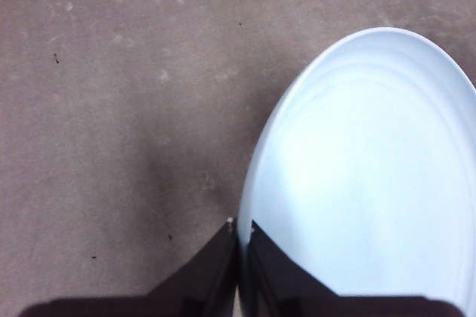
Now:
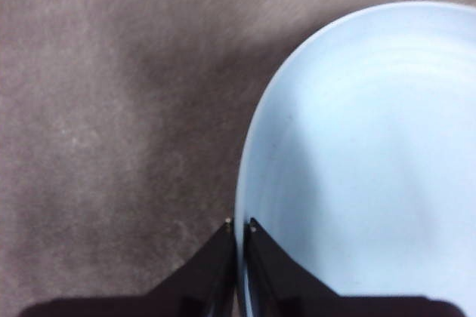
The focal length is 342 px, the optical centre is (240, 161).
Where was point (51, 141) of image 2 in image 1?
[139, 144]
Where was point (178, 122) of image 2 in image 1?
[196, 134]
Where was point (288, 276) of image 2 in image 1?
on the gripper
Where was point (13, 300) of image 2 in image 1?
[126, 209]
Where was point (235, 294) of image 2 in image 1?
on the gripper
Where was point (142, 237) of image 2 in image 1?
[183, 181]
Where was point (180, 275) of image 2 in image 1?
on the gripper
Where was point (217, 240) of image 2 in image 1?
on the gripper
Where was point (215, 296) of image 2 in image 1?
on the gripper
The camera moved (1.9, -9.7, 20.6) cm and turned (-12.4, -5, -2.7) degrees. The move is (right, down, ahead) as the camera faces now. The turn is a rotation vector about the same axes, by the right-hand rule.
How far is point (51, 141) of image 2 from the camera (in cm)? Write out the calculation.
Same point in image 1: (139, 144)
Lens distortion: small
With the camera's turn undone = (139, 144) rotated by (12.4, 5, 2.7) degrees = (170, 65)
Disparity in x = 170 - 51 = 119 px
Pixels from centre = 170 - 240 = -70 px
Depth = (focal length * move right - pixels from centre * move ahead) / disparity = (342 * 1.9 - (-70) * 20.6) / 119 = (649.8 - (-1442)) / 119 = 2091.8 / 119 = 17.6 cm
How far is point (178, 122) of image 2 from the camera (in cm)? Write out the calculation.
Same point in image 1: (196, 134)
Lens distortion: small
With the camera's turn undone = (196, 134) rotated by (12.4, 5, 2.7) degrees = (228, 56)
Disparity in y = 56 - 122 = -66 px
Pixels from centre = 56 - 161 = -105 px
Depth = (focal length * move down - pixels from centre * move ahead) / disparity = (342 * (-9.7) - (-105) * 20.6) / (-66) = (-3317.4 - (-2163)) / (-66) = -1154.4 / (-66) = 17.5 cm
